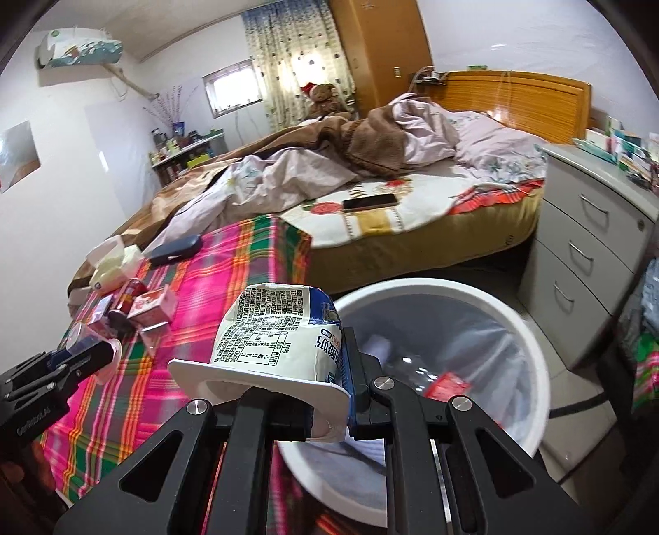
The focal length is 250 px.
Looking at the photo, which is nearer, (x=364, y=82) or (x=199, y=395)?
(x=199, y=395)

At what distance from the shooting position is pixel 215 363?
8.4 cm

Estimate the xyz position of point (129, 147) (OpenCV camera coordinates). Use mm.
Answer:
(-1786, -1167, 1622)

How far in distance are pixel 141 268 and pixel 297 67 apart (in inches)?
98.26

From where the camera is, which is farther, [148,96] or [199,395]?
[148,96]

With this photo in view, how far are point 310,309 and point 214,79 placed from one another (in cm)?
296.6

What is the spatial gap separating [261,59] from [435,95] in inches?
66.42

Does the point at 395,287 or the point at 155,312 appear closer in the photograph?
the point at 395,287

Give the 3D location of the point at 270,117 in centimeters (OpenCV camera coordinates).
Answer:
(-53.1, -159.3, 220.6)

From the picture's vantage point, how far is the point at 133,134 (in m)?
1.648

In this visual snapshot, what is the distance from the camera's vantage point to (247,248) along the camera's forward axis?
0.419 m

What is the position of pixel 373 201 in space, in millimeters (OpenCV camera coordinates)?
(144, -203, 693)

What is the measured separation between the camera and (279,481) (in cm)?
14.9

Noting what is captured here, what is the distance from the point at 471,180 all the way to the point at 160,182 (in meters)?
2.672

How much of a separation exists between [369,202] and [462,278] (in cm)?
52.6

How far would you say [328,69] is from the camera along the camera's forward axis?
192.6cm

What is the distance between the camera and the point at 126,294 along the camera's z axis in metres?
0.323

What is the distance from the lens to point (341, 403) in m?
0.071

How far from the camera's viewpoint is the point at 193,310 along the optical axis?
32.3cm

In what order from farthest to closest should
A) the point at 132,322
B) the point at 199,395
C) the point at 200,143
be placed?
1. the point at 200,143
2. the point at 132,322
3. the point at 199,395

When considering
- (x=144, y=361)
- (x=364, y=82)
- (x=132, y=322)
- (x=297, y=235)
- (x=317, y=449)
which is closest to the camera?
(x=317, y=449)

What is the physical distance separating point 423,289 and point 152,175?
2688 millimetres

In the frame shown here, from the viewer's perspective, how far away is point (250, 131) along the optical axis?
2325 mm
